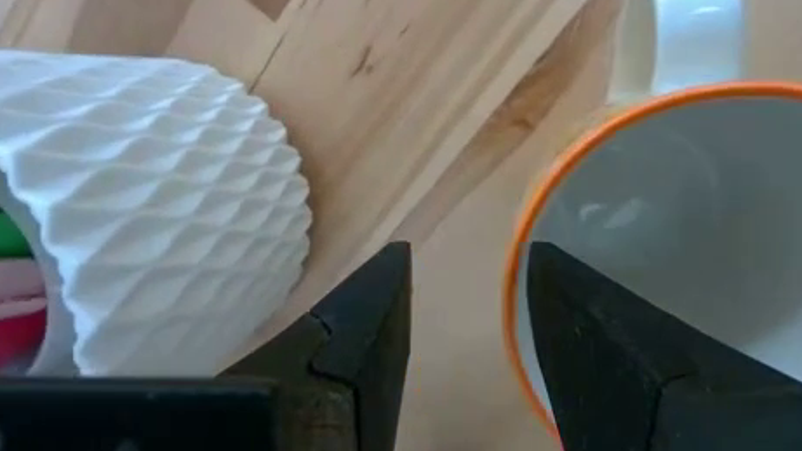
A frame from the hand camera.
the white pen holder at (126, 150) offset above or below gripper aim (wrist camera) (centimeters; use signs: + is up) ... 1.3
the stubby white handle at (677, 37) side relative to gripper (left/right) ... right
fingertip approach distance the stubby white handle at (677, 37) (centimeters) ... 1.4
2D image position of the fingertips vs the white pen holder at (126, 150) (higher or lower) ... lower
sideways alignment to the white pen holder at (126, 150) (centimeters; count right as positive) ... -8.4
